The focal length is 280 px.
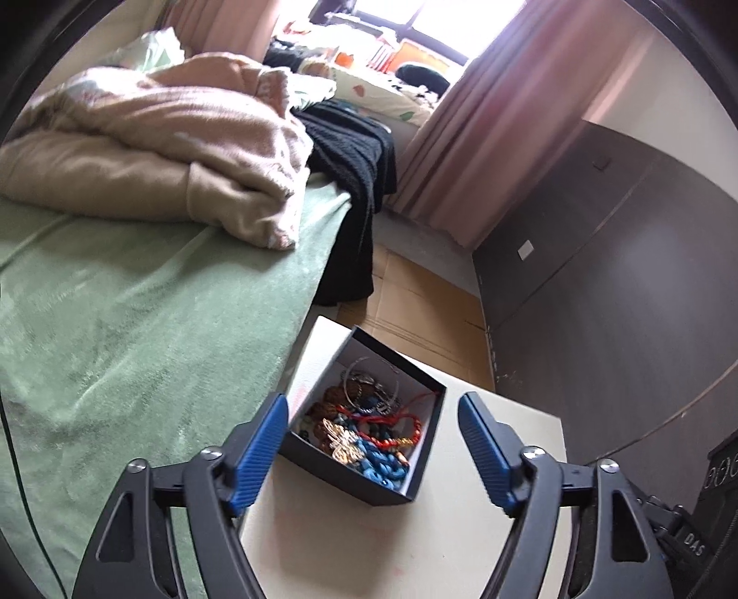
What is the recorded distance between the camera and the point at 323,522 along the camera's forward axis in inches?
7.11

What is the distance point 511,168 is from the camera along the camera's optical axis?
3.928 feet

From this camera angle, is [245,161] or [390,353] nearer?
[390,353]

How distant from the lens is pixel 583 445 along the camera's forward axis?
1.864 ft

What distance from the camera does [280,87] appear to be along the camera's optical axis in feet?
1.236

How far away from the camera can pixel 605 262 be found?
71.9cm

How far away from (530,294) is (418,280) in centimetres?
50.6

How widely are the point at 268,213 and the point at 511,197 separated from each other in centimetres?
144.5

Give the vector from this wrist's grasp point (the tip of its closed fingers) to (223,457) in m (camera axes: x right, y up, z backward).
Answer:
(-0.044, -0.006, 0.061)

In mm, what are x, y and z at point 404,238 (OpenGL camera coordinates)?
(172, 424, -1434)

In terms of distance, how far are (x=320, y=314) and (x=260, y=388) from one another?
0.657 m

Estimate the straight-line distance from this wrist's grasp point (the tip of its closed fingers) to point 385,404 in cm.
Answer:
12.6

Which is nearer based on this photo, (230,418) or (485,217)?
(230,418)

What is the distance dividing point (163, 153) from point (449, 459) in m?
0.504

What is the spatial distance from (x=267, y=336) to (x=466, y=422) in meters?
0.219

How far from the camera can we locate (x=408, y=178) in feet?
4.396

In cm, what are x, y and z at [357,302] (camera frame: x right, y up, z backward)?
(-4.8, 6.2, -100.0)

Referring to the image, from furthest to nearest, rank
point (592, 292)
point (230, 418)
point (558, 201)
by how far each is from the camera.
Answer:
point (558, 201)
point (592, 292)
point (230, 418)

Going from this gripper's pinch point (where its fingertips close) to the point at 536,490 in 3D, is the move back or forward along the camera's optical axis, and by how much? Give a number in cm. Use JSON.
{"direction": "back", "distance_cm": 7.6}

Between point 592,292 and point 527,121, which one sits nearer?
point 592,292

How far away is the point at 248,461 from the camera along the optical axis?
0.236 feet

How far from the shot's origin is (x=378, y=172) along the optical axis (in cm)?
92.1

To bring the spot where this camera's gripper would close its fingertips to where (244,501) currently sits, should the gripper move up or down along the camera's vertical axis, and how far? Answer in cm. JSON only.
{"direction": "down", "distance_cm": 1.7}

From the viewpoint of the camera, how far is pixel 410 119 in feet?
3.989

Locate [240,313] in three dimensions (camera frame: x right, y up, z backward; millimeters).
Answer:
(-132, 6, -264)

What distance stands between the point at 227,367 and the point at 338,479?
5.29 inches

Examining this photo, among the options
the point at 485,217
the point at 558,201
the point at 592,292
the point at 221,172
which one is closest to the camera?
the point at 221,172
